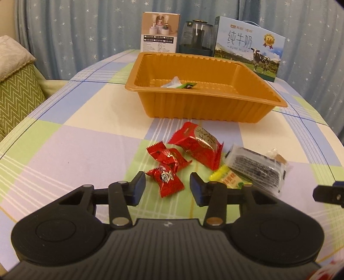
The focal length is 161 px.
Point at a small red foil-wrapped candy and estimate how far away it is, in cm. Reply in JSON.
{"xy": [166, 180], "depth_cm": 15.4}
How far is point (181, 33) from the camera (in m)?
0.503
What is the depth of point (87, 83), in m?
0.356
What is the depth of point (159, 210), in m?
0.146
